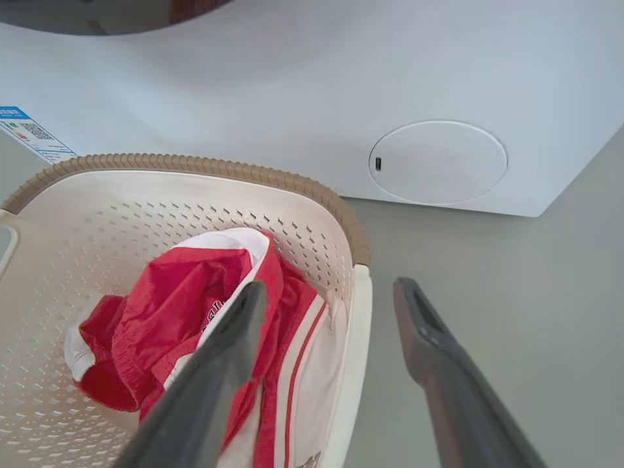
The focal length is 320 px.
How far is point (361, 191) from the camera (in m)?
0.332
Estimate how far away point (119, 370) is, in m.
0.232
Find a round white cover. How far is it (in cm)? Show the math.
Location: (437, 163)
Edges: (368, 163), (507, 163)
Apparent size = 507 − 368 = 139 px
Actual size ≈ 11.1 cm
Depth = focal length × actual size ÷ apparent size = 320 × 11.1 ÷ 139 = 25.6 cm
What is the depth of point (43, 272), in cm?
25.5
